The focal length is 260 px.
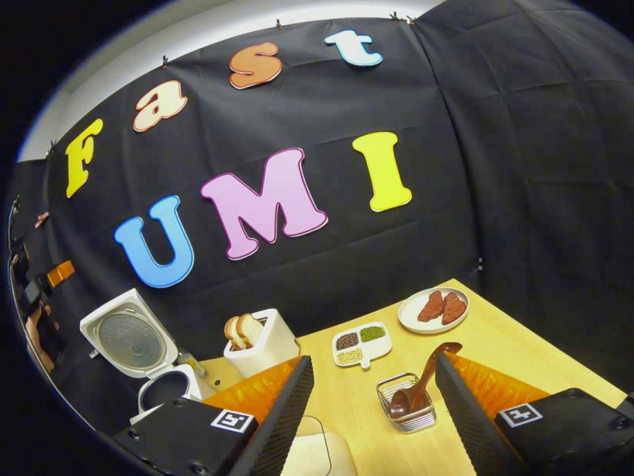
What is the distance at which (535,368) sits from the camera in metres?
0.25

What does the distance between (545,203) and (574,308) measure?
42.2cm

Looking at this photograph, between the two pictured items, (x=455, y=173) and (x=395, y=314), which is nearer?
(x=395, y=314)

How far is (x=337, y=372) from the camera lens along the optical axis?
51.9cm

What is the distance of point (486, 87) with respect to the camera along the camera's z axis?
1.812 feet

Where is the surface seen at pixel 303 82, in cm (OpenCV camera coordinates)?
(-8.6, -62.4, 71.9)

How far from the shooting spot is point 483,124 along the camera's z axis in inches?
25.24

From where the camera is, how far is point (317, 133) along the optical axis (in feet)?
2.46

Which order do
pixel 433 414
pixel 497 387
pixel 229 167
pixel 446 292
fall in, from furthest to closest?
1. pixel 229 167
2. pixel 446 292
3. pixel 433 414
4. pixel 497 387

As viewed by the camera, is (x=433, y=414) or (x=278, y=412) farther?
(x=433, y=414)

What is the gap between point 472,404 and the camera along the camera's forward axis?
64 millimetres

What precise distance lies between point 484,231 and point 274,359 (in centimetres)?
88.0

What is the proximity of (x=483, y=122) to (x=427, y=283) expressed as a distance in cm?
73.1

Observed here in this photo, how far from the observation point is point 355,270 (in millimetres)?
825

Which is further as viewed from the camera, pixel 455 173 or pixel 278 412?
pixel 455 173

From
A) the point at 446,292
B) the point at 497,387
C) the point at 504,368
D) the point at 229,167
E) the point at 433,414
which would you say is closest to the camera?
the point at 497,387

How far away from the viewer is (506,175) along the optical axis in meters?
0.63

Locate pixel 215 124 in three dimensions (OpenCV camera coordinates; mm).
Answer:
(-372, -435, 717)

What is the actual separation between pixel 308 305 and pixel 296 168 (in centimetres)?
51.9

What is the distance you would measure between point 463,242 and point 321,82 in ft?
2.90

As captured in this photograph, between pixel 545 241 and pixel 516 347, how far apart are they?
46.1cm

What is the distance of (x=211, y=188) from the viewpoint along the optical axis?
0.75 m

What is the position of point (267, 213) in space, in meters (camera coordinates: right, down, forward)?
(-0.161, -0.087, 0.777)
